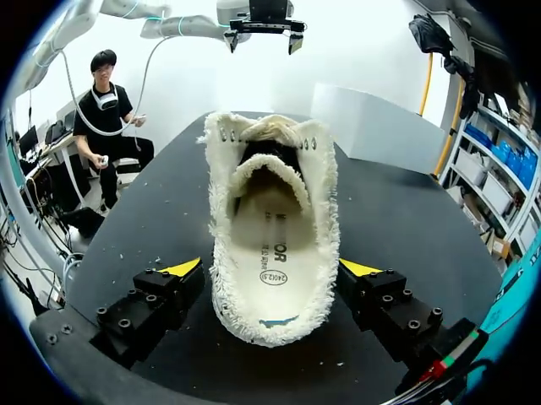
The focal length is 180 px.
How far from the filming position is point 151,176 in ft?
0.74

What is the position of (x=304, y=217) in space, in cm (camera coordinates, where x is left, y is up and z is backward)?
(-2.5, -1.2, -13.1)

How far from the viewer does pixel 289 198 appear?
0.14 m

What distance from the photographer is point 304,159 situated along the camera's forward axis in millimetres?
145

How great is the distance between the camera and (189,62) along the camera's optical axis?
106.3 centimetres

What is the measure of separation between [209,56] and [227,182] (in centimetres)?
159.4

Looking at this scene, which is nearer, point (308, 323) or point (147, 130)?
point (308, 323)

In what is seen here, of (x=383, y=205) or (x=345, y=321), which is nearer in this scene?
(x=345, y=321)

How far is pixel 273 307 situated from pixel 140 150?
1346 mm

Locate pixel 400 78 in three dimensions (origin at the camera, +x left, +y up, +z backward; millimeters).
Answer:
(-1209, 1152, -1036)

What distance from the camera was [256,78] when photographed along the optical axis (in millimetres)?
1219

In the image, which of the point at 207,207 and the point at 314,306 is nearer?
the point at 314,306

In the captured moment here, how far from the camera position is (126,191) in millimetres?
192

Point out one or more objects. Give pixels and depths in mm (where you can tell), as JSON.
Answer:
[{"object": "shoe", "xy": [275, 245]}, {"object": "tongue", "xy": [269, 161], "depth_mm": 116}]

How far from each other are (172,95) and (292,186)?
170.3 cm

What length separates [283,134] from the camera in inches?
6.76

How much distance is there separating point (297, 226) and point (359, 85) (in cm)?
166.0

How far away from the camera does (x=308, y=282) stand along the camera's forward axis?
0.09m
